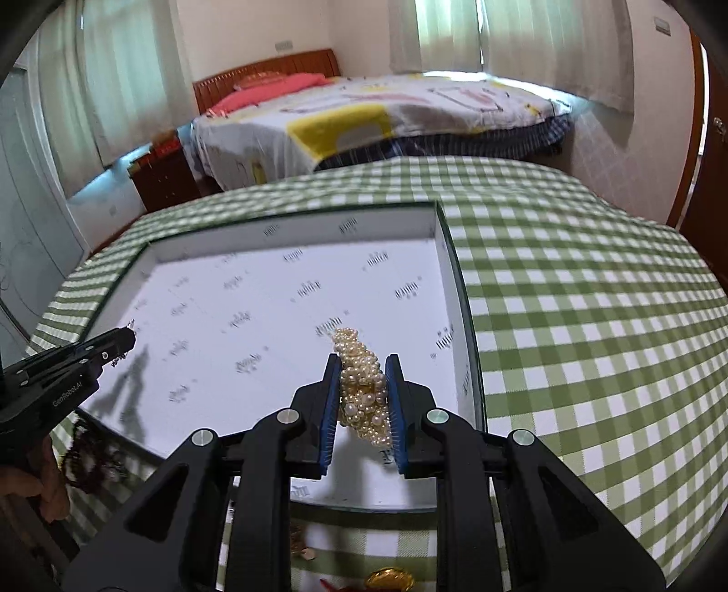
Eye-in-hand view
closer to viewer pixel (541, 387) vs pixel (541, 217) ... Pixel (541, 387)
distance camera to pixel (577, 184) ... 13 inches
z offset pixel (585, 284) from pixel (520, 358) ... 1 inch
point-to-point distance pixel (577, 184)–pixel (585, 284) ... 11 inches
